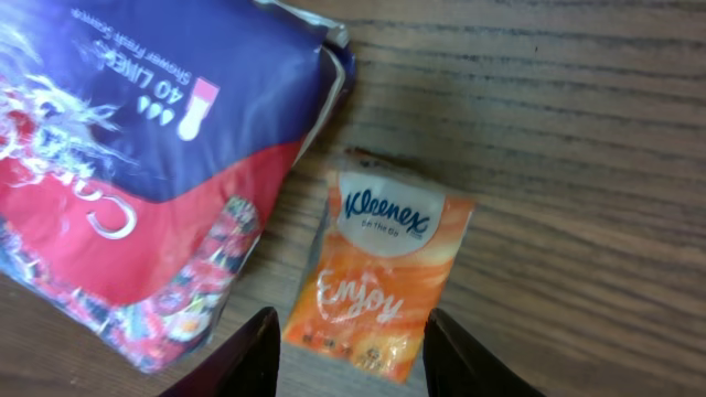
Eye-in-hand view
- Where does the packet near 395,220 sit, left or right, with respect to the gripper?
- Right
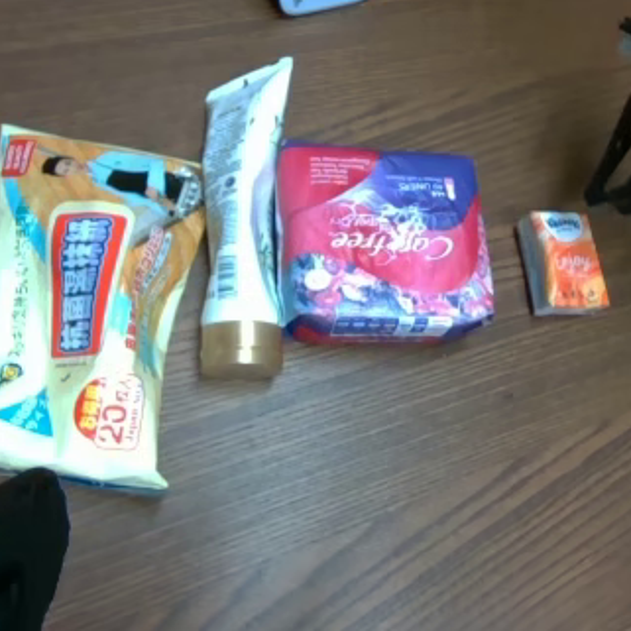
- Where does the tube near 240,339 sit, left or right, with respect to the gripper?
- Left
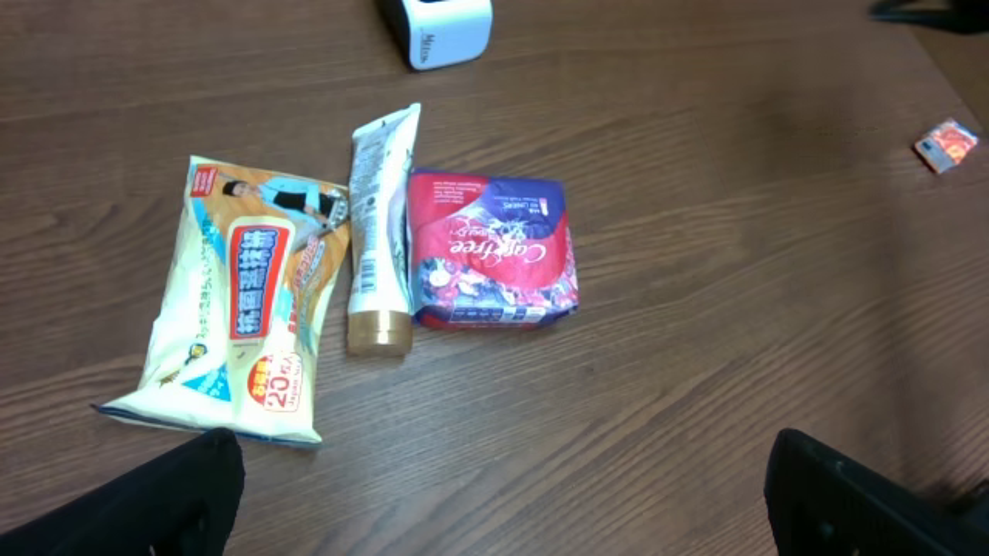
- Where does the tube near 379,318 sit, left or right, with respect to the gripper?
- Left
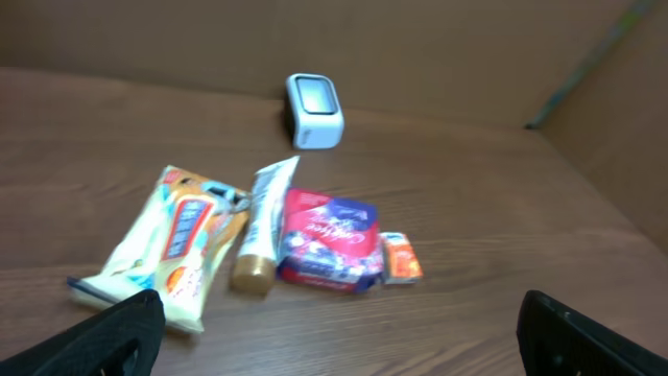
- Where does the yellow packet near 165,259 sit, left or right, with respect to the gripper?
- Left
